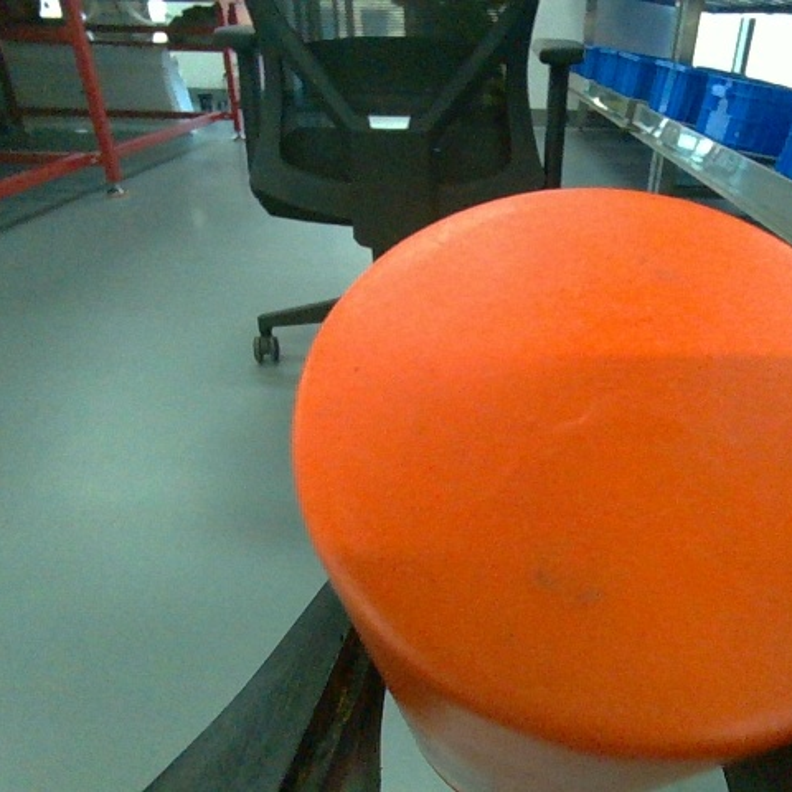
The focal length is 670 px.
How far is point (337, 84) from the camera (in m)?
0.969
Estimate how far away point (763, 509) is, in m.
0.066
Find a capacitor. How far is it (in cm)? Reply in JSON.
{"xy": [621, 464], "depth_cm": 6.8}
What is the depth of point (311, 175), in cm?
100.8
